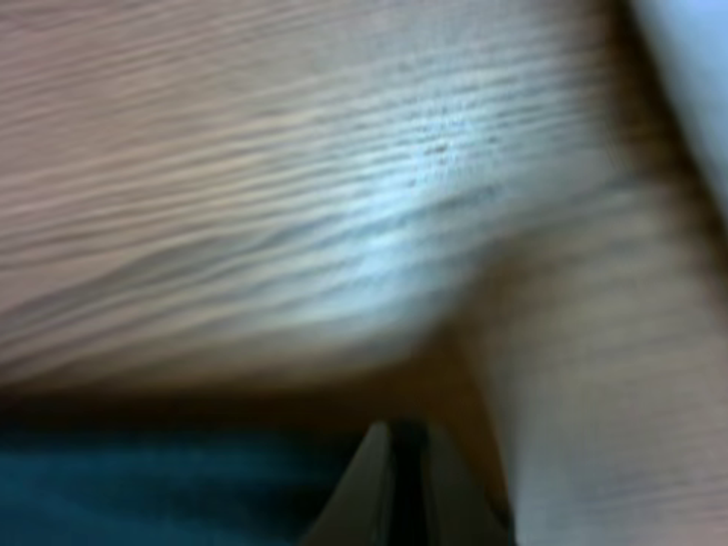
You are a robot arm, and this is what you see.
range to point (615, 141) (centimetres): 14
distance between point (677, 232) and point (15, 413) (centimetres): 24
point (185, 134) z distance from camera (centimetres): 17
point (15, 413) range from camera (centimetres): 19
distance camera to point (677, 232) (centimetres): 14
